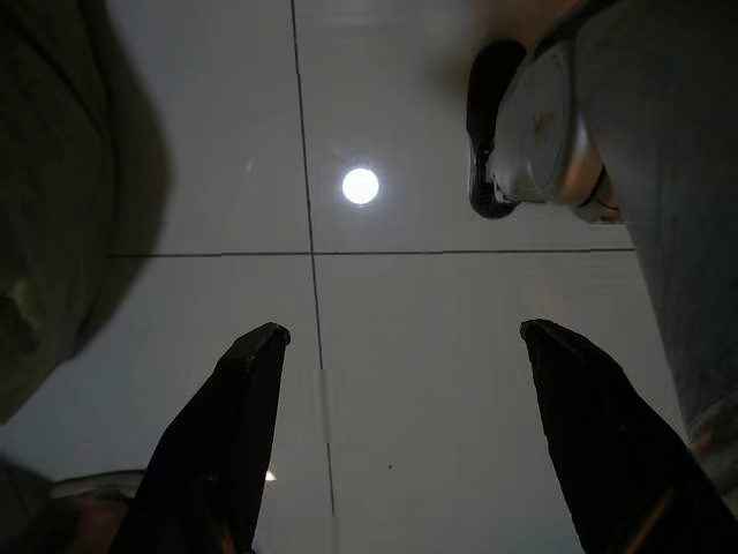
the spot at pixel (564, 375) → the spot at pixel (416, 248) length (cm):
51
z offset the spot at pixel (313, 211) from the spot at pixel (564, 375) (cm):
49
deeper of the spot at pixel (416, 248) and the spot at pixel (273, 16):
spot at pixel (416, 248)
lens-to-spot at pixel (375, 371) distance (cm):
66
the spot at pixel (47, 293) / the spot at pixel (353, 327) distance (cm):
36
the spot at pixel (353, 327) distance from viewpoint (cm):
64
